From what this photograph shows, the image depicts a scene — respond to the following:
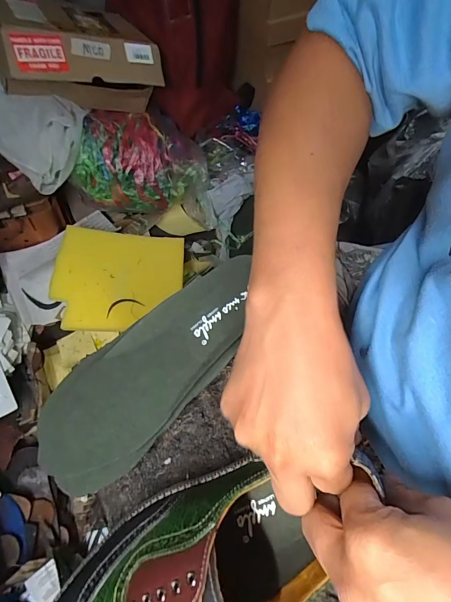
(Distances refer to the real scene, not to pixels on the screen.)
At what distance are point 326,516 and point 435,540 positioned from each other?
66 millimetres

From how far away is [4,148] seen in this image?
623mm

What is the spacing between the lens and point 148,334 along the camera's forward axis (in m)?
0.33

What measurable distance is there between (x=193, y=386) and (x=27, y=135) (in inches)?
23.97

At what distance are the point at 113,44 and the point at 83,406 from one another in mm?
602

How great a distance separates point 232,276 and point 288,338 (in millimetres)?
158

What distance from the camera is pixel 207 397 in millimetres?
335

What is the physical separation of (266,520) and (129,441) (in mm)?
129

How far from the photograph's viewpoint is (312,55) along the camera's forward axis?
230mm

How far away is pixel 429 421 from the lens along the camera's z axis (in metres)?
0.22

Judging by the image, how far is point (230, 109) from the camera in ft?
2.73

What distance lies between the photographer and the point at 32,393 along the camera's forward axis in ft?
2.32

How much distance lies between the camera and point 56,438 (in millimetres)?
313

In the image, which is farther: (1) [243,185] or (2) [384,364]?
(1) [243,185]

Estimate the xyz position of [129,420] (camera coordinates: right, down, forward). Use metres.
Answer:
(-0.086, 0.107, 0.302)

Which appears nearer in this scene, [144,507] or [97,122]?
[144,507]

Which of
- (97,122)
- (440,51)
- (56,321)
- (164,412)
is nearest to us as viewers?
(440,51)

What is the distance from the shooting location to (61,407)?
32.0cm

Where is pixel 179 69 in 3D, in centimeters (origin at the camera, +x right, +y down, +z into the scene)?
(-9.8, -48.6, 71.0)

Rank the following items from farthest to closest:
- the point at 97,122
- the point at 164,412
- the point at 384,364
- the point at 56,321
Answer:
the point at 56,321 > the point at 97,122 > the point at 164,412 > the point at 384,364

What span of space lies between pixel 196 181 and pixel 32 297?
1.520 ft

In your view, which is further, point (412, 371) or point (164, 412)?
point (164, 412)

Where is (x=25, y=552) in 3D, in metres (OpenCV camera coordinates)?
(-0.348, 0.437, 0.588)
